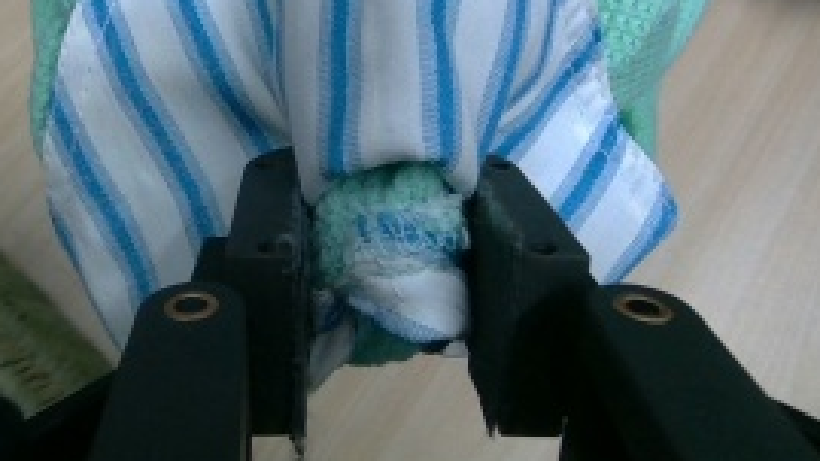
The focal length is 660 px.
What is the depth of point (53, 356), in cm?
18.5
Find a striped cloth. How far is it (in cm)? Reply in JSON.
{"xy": [335, 10], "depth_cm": 8.7}
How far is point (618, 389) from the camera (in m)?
0.061
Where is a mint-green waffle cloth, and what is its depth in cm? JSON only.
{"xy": [666, 1], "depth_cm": 11.4}
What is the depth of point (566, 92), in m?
0.104
